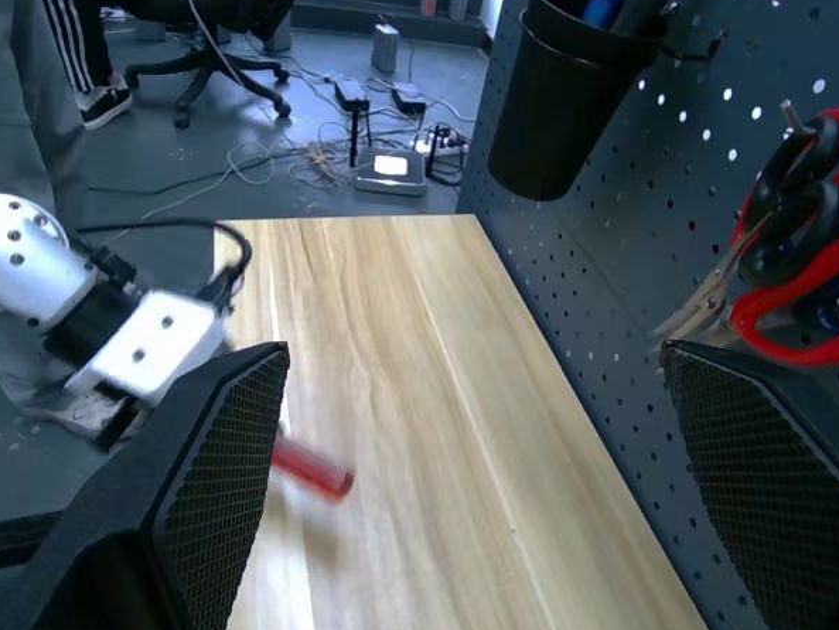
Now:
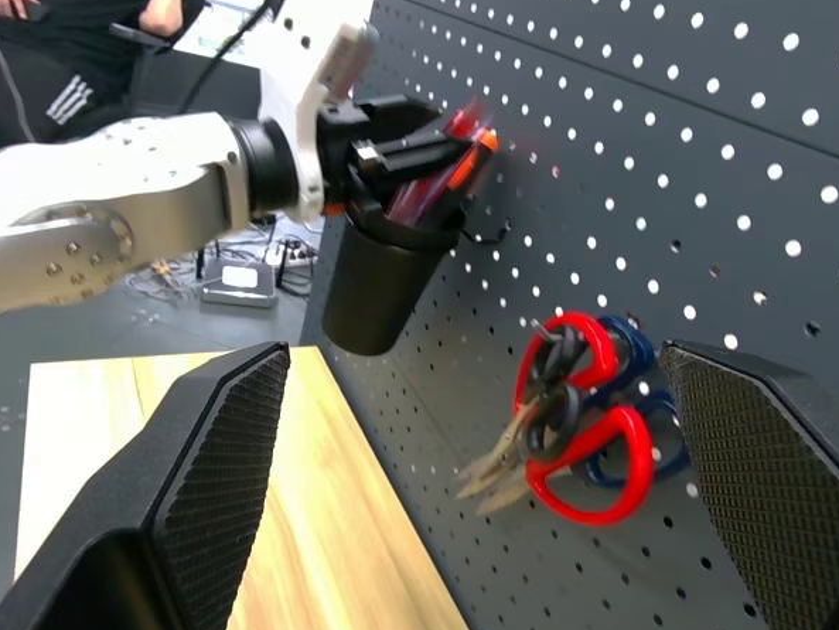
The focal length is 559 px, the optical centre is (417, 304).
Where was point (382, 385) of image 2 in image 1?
[546, 249]
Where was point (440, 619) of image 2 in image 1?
[601, 481]
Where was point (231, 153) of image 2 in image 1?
out of view
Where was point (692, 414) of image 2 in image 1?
on the gripper
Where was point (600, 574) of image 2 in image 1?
hidden
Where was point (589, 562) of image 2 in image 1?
hidden
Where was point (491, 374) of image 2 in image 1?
[683, 222]
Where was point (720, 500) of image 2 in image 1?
on the gripper
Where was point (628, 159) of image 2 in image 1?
out of view
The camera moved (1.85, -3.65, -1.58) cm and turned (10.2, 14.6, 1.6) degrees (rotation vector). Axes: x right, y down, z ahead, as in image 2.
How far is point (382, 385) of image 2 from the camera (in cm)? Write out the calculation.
In image 1: (546, 249)
Lens distortion: small
With the camera's turn undone = (546, 249) rotated by (-10.2, -14.6, -1.6) degrees = (401, 348)
Shift in y = 348 - 385 = -37 px
Pixels from centre = 348 - 304 = 44 px
Depth = (focal length * move down - pixels from centre * move ahead) / shift = (559 * (-3.65) - 44 * (-1.58)) / (-37) = (-2040.35 - (-69.52)) / (-37) = -1970.83 / (-37) = 53.3 cm
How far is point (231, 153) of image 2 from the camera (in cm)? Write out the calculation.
In image 1: out of view, so can't triangulate
Depth ≈ 26.3 cm
